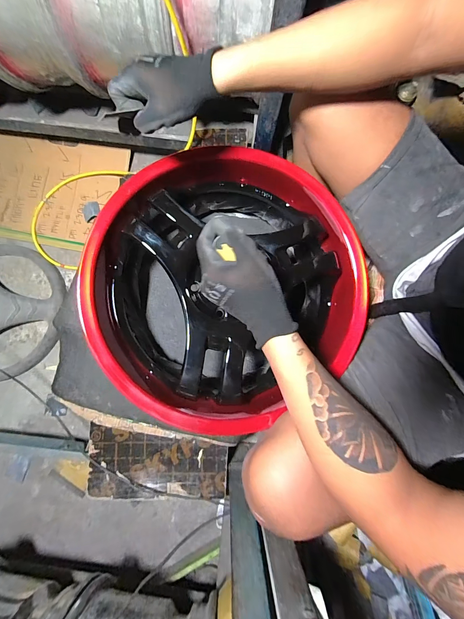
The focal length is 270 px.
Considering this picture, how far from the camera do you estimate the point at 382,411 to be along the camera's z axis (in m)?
0.390

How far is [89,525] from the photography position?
0.821m

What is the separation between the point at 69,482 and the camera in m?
0.835

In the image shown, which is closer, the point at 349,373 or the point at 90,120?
the point at 349,373

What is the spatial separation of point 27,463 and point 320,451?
893 mm

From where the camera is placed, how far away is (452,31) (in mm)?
224

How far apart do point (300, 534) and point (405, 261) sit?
1.376 ft

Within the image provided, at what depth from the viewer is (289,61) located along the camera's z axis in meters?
0.261

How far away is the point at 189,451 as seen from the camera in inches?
25.94

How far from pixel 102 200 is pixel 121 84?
0.655 metres

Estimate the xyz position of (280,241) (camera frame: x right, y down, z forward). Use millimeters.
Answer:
(81, -122, 445)

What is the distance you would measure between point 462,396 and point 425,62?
425mm

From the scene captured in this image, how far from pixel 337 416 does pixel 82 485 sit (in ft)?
2.781

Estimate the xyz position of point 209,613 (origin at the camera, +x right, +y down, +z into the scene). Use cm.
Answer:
(-4.2, 51.5, 55.2)

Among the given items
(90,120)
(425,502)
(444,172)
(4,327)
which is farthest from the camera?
(90,120)

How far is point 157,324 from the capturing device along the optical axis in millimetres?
623

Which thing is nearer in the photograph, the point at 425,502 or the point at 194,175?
the point at 425,502

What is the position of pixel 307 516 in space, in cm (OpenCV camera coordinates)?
(8.2, 22.2, 34.1)

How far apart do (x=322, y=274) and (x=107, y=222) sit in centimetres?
38.2

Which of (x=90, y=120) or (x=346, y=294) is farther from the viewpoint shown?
(x=90, y=120)

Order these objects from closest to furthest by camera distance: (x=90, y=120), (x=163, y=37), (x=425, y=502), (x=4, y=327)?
1. (x=425, y=502)
2. (x=163, y=37)
3. (x=4, y=327)
4. (x=90, y=120)

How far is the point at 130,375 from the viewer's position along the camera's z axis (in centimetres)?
43.4

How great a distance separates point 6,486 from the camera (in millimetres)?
800
